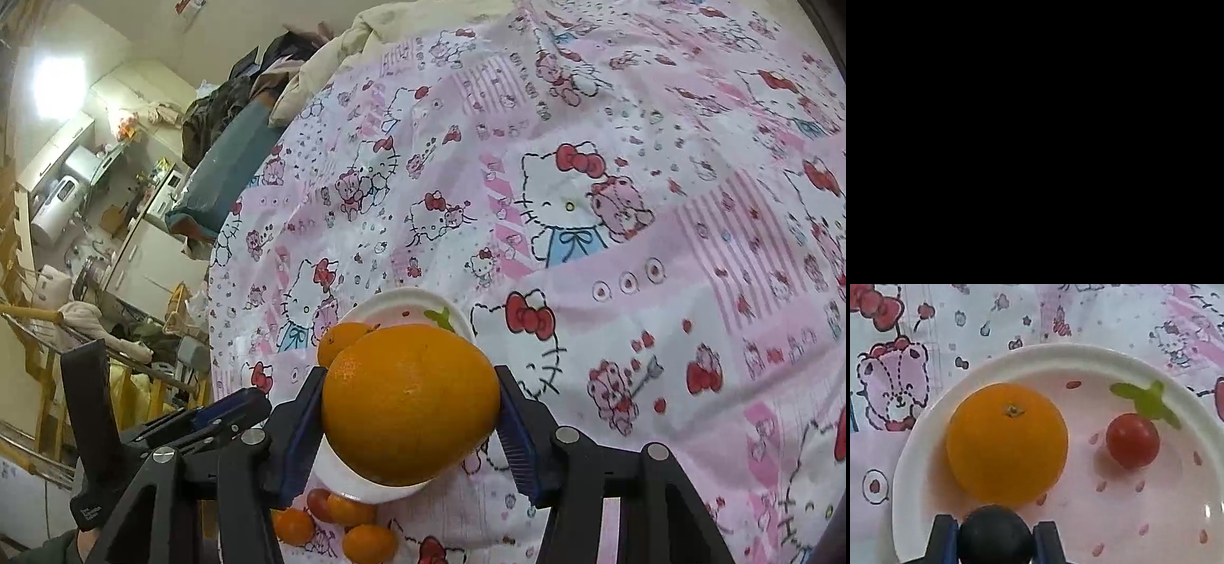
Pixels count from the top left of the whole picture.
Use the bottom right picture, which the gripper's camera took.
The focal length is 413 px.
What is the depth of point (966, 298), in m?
0.265
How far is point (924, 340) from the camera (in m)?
0.252
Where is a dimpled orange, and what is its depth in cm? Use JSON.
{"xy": [1008, 444], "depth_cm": 19.2}
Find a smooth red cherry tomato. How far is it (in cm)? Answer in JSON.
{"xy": [1133, 439], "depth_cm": 22.7}
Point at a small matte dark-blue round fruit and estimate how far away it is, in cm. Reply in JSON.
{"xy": [996, 545], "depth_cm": 10.7}
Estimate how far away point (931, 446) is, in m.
0.218
